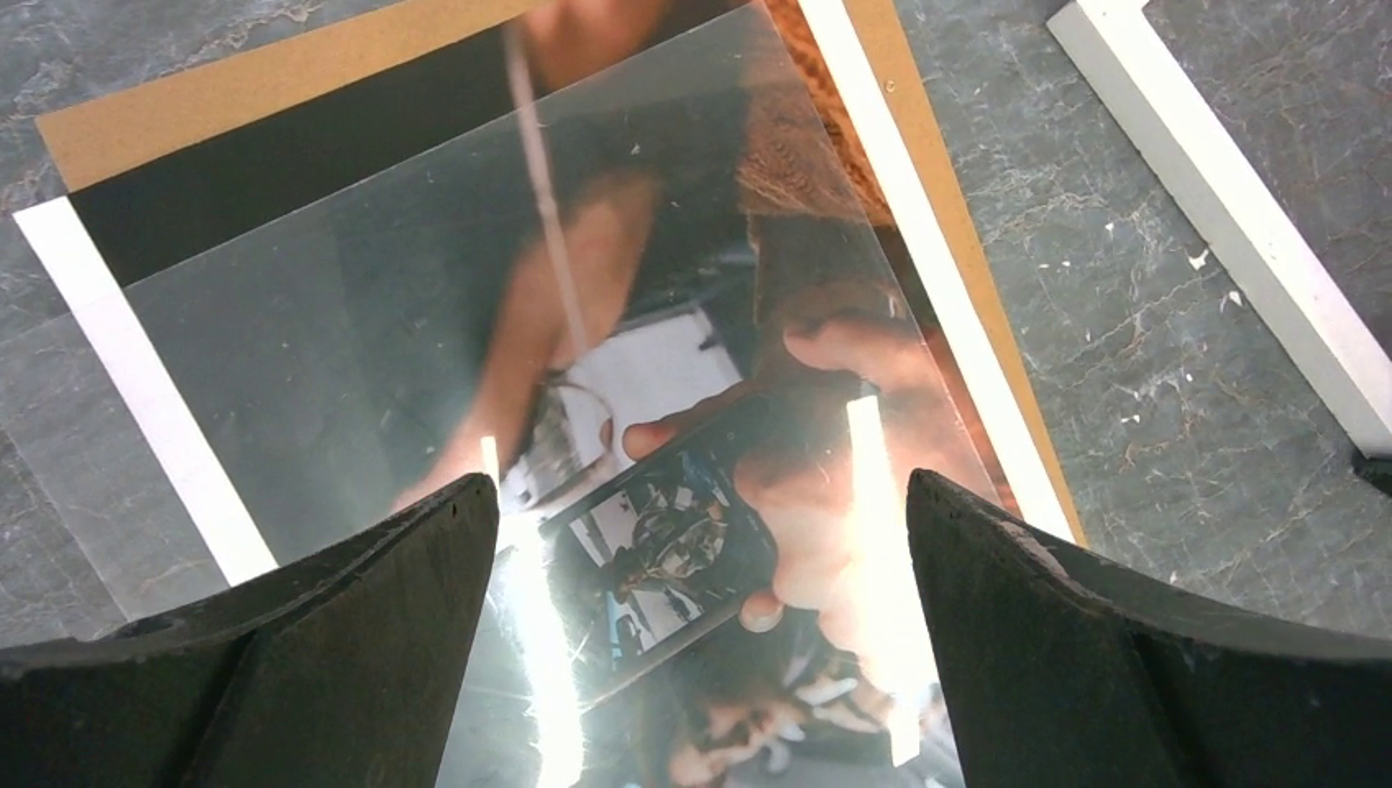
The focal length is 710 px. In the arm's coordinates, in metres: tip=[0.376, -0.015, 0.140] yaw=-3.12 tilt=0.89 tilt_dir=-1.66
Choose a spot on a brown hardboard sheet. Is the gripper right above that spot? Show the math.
Brown hardboard sheet: pixel (109, 135)
Going straight down, the gripper lands at: (658, 445)
Error right in the picture ≈ -0.189 m
Error up in the picture ≈ 0.110 m
Picture right, in the arm's axes = (cos(yaw), sin(yaw)) = (cos(-3.12), sin(-3.12)) = (-1.000, -0.022)
Picture up, in the arm's axes = (-sin(yaw), cos(yaw)) = (0.022, -1.000)
Move = error right × picture right + error up × picture up = -0.189 × (-1.000, -0.022) + 0.110 × (0.022, -1.000) = (0.191, -0.106) m
Target = tip + move = (0.376, -0.015) + (0.191, -0.106) = (0.567, -0.121) m
Distance to move = √(0.191² + (-0.106)²) = 0.218 m
Lined up (within 0.02 m)? 0.218 ≥ 0.02, so no
